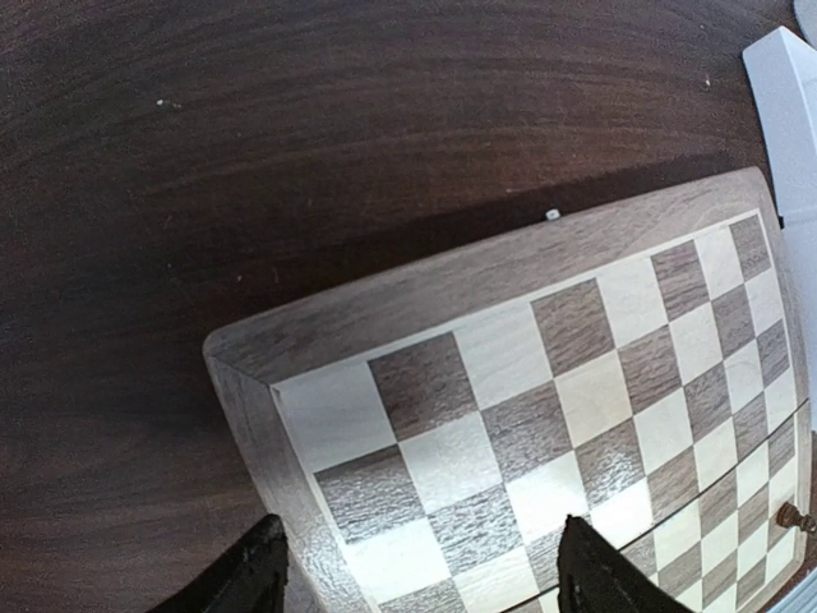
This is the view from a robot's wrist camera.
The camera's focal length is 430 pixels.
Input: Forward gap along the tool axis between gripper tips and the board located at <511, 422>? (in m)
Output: Around 0.058 m forward.
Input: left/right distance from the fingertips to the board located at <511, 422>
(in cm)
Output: Close to 3.1 cm right.
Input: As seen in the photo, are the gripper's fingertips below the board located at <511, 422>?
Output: Yes.
